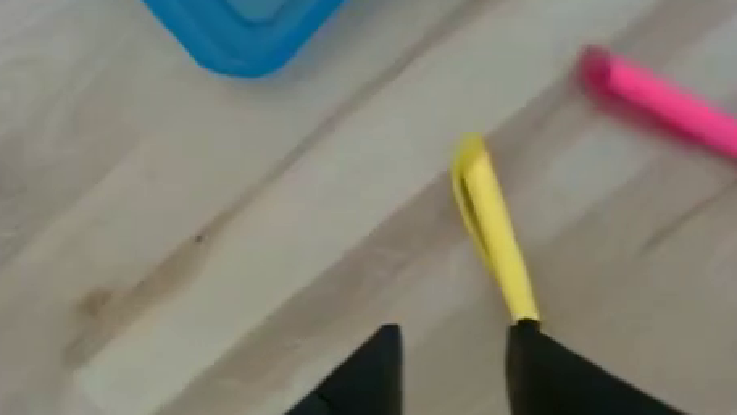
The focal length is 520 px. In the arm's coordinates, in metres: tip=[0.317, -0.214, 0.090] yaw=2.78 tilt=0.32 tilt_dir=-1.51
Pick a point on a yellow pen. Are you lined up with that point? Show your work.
Yellow pen: pixel (494, 243)
Spot straight below the gripper: (459, 284)
Offset right in the image: about 0.013 m
Offset up in the image: about 0.017 m
Image right, in the arm's axes = (cos(yaw), sin(yaw)) = (cos(2.78), sin(2.78)) = (-0.935, 0.354)
Image up, in the arm's axes = (-sin(yaw), cos(yaw)) = (-0.354, -0.935)
Move = offset right * image right + offset up * image up = 0.013 * (-0.935, 0.354) + 0.017 * (-0.354, -0.935) = (-0.018, -0.011) m
Target = tip + move = (0.317, -0.214) + (-0.018, -0.011) = (0.299, -0.225) m
Length of the move = sqrt((-0.018)^2 + (-0.011)^2) = 0.021 m
Lined up (within 0.02 m)? 0.021 >= 0.02, so no
